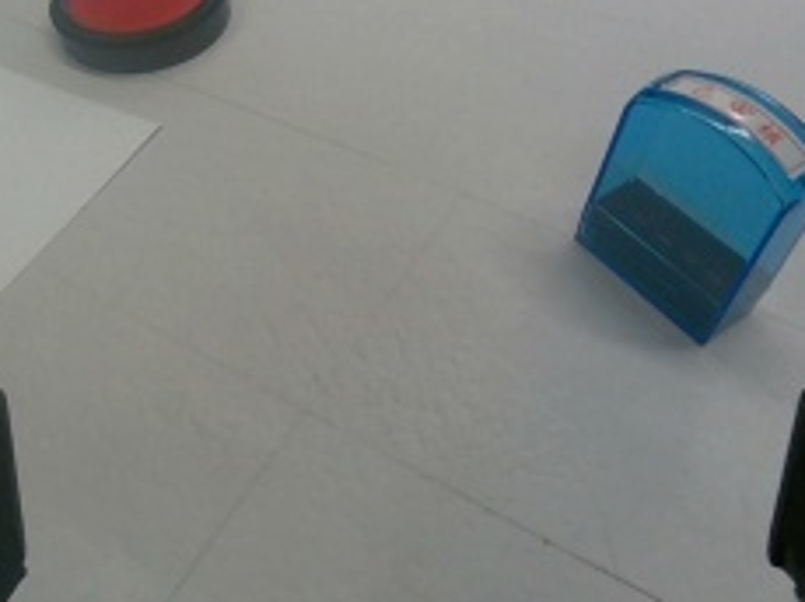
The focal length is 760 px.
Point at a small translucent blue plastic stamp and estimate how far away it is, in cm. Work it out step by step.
Position in the image: (715, 183)
Edges: (634, 290), (764, 95)
Size in the image = sqrt((764 - 634)**2 + (290 - 95)**2) = 234 px
Real size ~ 6.0 cm
Depth = focal length * real size / size in the image = 760 * 6.0 / 234 = 19.5 cm
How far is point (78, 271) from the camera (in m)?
0.237
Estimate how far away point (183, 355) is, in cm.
21.8
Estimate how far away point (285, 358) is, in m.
0.215
